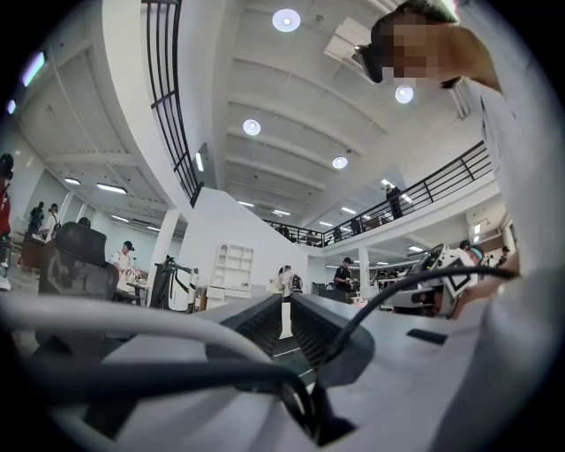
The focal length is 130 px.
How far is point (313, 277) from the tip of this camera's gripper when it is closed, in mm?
7710

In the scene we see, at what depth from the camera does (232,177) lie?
682.3 centimetres

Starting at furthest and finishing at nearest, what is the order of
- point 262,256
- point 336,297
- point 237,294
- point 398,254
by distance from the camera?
point 398,254 → point 262,256 → point 237,294 → point 336,297

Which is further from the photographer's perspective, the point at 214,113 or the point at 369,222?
the point at 369,222

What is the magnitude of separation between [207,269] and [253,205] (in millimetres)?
5960

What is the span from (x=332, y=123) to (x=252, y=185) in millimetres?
5177

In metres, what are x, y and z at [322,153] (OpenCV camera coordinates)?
(1.752, -3.197, 5.311)

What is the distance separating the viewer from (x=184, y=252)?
3.21 metres

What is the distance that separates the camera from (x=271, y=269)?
3931 mm

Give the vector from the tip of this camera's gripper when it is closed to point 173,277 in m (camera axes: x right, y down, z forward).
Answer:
(-2.021, 0.909, 1.837)

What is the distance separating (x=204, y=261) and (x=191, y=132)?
139.40 inches

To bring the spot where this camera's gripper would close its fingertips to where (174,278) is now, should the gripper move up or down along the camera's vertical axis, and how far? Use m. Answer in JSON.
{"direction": "down", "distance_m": 0.925}

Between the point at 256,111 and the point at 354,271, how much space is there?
1003.5 centimetres

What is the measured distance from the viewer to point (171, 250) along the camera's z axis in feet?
15.76

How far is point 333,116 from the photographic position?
372.6 centimetres

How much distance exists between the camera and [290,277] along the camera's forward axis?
369.0 centimetres

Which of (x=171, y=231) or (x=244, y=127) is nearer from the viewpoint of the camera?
(x=171, y=231)

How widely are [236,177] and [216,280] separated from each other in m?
5.48

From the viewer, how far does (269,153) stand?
554.6 cm

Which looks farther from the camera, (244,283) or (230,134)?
(230,134)

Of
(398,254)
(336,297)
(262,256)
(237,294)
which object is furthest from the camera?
(398,254)

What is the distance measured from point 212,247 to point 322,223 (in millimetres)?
7843

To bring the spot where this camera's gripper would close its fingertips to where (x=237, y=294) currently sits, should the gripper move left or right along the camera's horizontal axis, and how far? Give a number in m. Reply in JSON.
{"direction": "left", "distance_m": 1.096}

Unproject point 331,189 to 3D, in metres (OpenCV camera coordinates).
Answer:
(2.630, -1.962, 6.825)

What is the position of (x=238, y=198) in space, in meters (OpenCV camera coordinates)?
(-2.907, -1.807, 8.430)

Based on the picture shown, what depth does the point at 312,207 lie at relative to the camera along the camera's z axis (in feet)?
27.12

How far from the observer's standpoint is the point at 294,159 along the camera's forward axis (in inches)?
227.15
